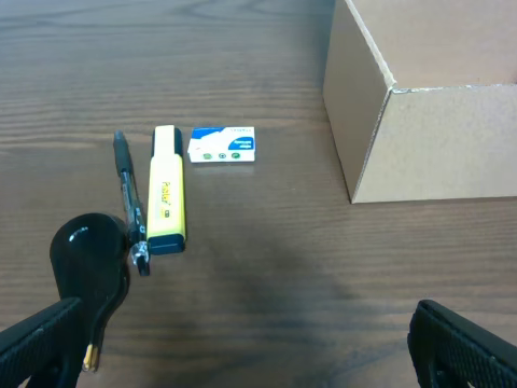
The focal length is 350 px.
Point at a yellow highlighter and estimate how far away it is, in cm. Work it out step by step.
Pixel: (165, 195)
Edge pixels: (149, 189), (183, 189)
Size in the image = 183 - 149 = 34 px
Real size ~ 2.5 cm
Depth = focal length * real size / size in the image = 350 * 2.5 / 34 = 25.7 cm
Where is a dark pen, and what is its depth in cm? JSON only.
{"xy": [139, 254], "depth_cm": 22.5}
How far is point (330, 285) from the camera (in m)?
0.22
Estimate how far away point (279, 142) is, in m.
0.30
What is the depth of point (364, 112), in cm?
21.5
